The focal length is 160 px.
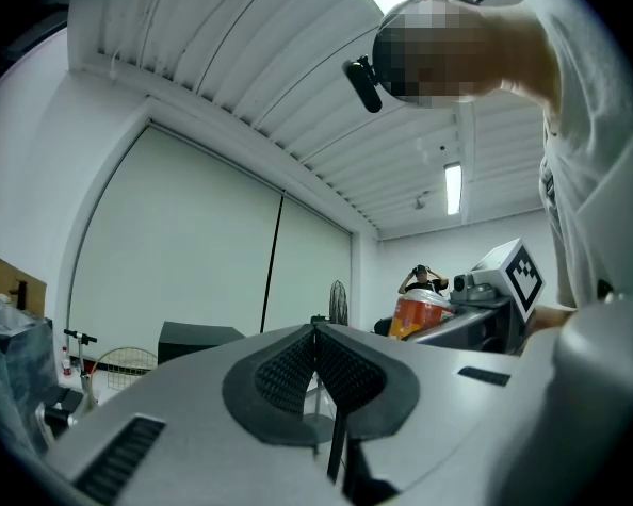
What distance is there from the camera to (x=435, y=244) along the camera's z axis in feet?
9.516

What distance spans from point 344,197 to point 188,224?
7.313ft

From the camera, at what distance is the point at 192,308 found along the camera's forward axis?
1.122 metres

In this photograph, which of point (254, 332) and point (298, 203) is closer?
point (254, 332)

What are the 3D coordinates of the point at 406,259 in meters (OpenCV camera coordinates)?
(1.936, 0.145, 3.201)

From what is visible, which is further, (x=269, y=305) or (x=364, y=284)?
(x=364, y=284)

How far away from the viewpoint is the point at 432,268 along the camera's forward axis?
9.280 feet

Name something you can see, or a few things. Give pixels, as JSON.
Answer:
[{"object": "can", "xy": [419, 309]}]

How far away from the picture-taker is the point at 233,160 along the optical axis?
4.937 ft

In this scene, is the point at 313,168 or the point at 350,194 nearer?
the point at 313,168

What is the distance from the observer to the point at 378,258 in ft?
11.641

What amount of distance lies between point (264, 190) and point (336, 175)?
0.994 m

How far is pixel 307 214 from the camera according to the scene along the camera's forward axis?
2311mm

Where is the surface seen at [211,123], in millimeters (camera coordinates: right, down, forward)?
(-1011, -1252, 1113)

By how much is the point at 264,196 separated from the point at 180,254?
3.650 ft

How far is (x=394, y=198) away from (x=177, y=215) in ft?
9.472

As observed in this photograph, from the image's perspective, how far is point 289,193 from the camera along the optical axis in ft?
6.810

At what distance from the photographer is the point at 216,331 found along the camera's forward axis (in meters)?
0.673
